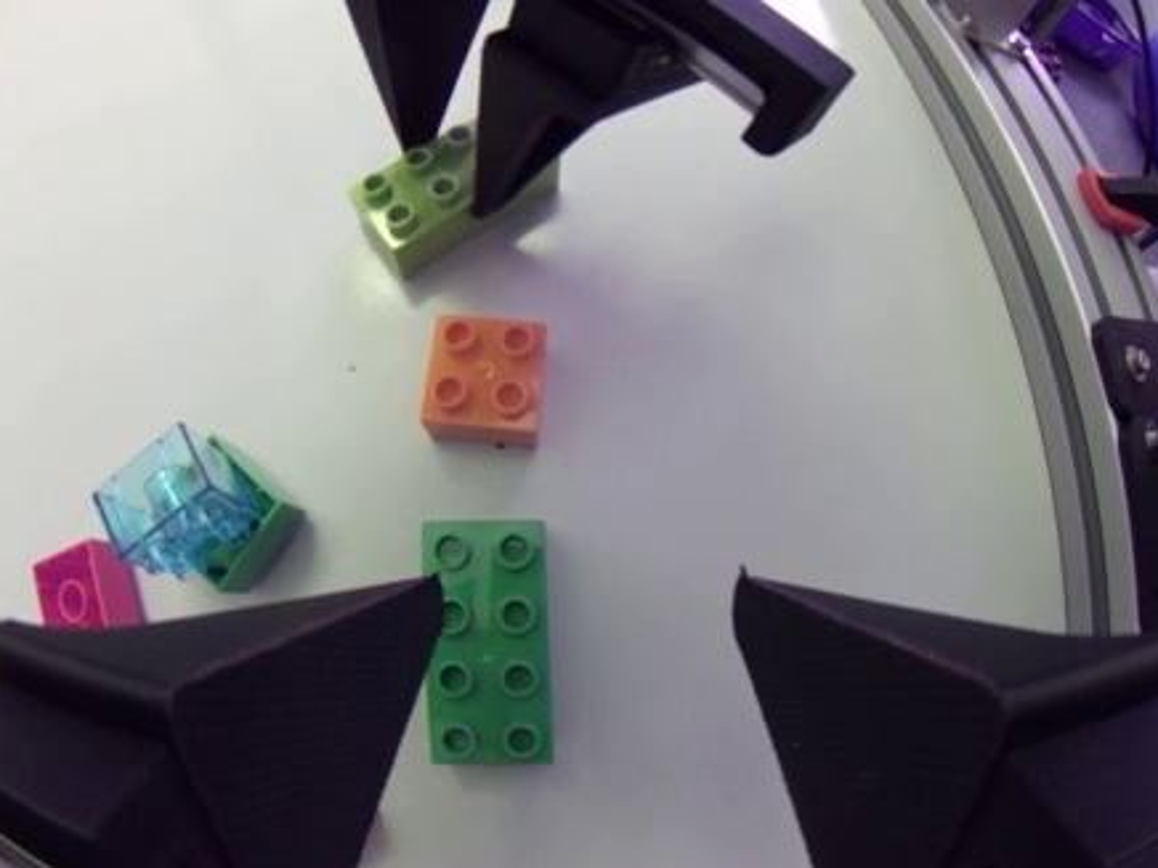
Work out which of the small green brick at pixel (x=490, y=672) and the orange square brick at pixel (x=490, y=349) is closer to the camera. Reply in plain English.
Checking the small green brick at pixel (x=490, y=672) against the orange square brick at pixel (x=490, y=349), the one with less depth is the small green brick.
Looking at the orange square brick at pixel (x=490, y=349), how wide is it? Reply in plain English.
For the orange square brick at pixel (x=490, y=349), the width is 30 millimeters.
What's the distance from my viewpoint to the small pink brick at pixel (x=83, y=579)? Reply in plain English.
In this image, the depth of the small pink brick at pixel (x=83, y=579) is roughly 134 millimeters.
